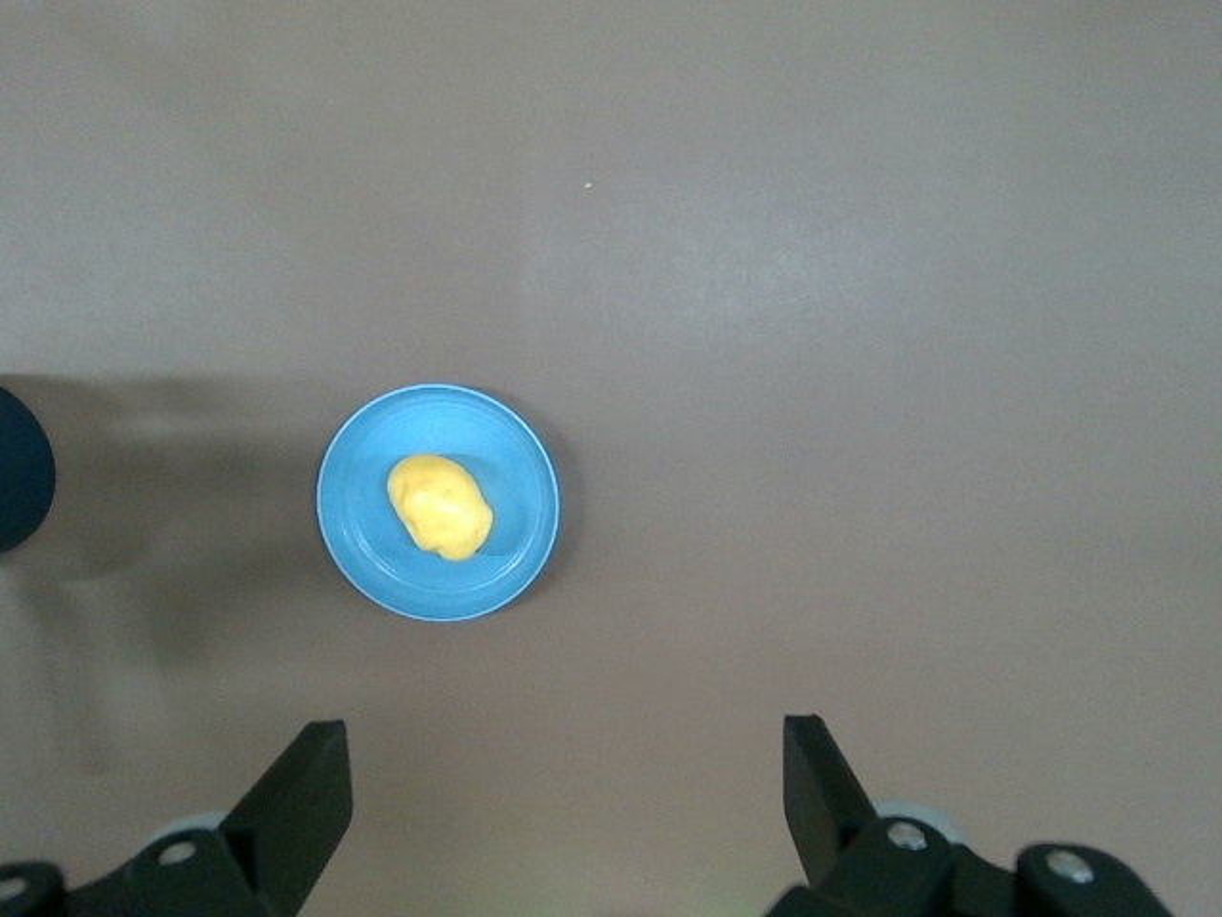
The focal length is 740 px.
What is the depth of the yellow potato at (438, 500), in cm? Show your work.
Real size ≈ 9.2 cm
Edges: (410, 457), (473, 555)
Size in pixels = √((473 - 410)² + (555 - 457)²) = 117 px
Depth = focal length · real size / size in pixels = 740 · 9.2 / 117 = 58.2 cm
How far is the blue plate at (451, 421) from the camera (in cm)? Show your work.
Real size ≈ 19.8 cm
Edges: (317, 502), (558, 502)
Size in pixels = 558 - 317 = 241 px
Depth = focal length · real size / size in pixels = 740 · 19.8 / 241 = 60.8 cm
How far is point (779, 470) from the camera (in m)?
0.619
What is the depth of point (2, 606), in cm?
64.2
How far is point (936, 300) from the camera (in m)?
0.595
